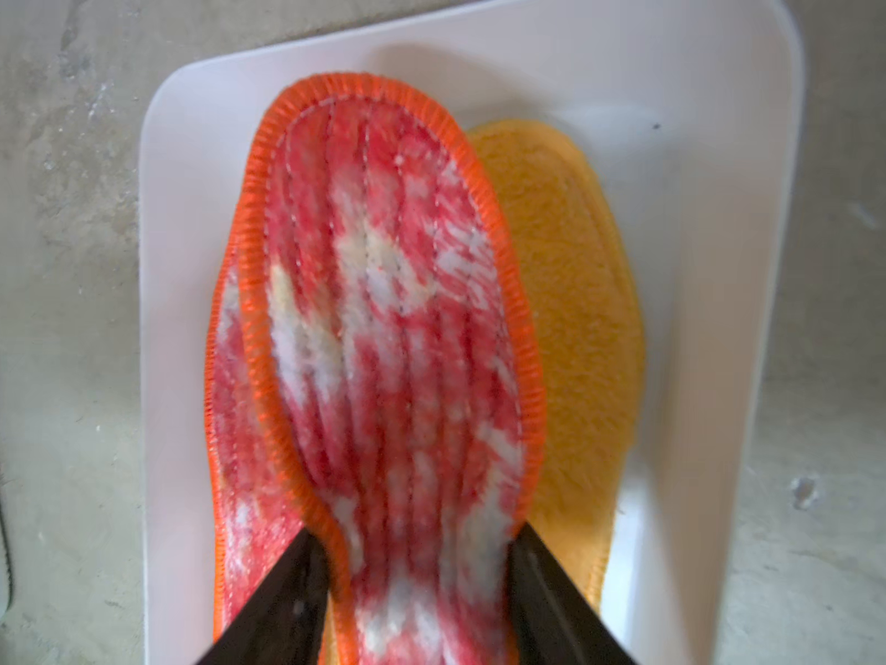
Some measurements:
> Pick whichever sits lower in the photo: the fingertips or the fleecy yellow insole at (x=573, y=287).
the fingertips
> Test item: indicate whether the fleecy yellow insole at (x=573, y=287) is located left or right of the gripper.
right
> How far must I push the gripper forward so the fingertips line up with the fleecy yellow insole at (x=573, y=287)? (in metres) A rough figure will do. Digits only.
0.05
